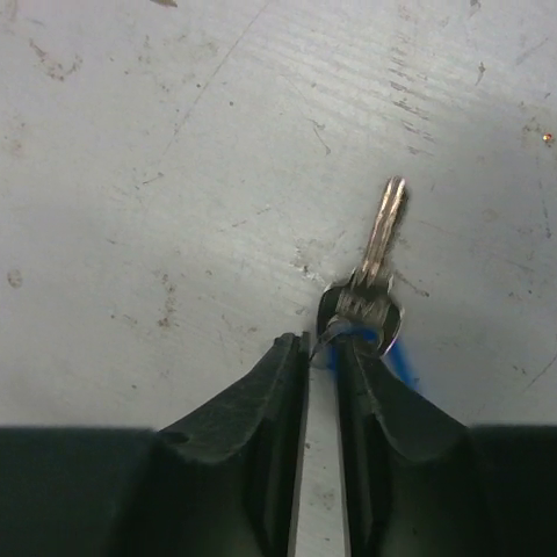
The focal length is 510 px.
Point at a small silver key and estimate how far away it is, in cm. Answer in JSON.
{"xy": [357, 301], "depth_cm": 15.2}
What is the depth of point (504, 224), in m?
0.141
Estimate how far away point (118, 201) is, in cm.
16.5
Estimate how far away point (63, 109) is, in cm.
16.2
